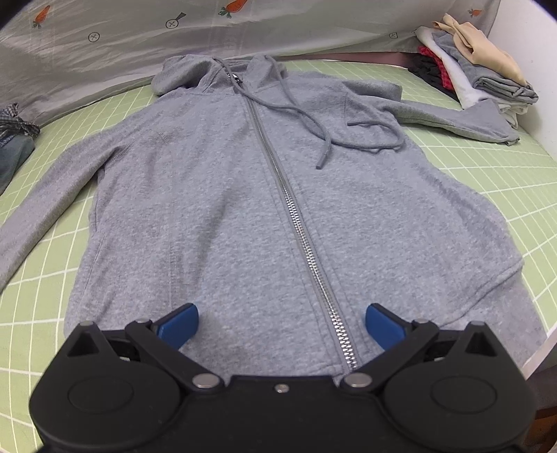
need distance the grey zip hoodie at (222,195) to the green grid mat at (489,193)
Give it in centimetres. 30.9cm
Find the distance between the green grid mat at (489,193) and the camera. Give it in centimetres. 24.4cm
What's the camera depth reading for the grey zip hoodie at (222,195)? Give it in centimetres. 20.7cm
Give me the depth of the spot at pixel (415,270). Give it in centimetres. 16.4cm
